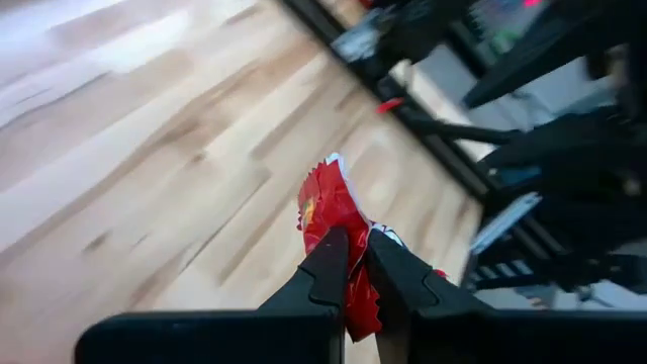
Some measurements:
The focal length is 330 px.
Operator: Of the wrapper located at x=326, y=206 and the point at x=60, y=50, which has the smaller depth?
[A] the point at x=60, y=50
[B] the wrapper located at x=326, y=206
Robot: B
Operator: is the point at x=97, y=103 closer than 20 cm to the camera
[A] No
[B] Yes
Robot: A
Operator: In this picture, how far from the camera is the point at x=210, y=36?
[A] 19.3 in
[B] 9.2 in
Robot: A
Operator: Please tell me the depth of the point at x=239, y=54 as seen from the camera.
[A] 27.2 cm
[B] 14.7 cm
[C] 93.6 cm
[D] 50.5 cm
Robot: D
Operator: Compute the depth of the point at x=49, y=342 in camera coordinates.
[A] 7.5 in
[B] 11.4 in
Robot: B
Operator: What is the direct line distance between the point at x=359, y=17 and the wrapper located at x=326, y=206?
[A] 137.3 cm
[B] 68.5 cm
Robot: B
